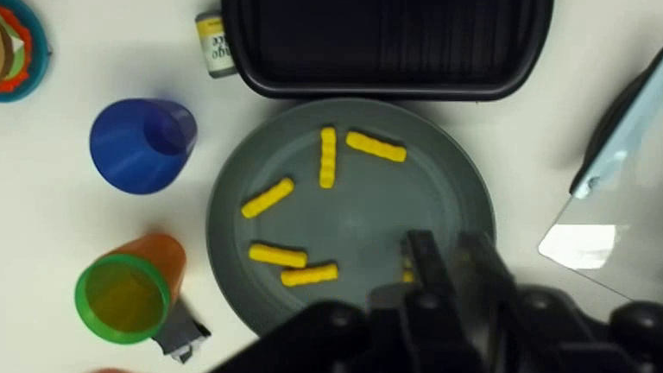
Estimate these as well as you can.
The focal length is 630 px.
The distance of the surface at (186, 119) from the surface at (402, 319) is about 44.4 cm.
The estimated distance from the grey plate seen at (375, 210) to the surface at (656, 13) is 27.9 cm.
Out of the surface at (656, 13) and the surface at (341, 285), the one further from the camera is the surface at (341, 285).
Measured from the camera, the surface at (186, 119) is 53.6 cm away.
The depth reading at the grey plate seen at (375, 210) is 57.2 cm.
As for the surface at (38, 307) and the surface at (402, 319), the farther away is the surface at (38, 307).
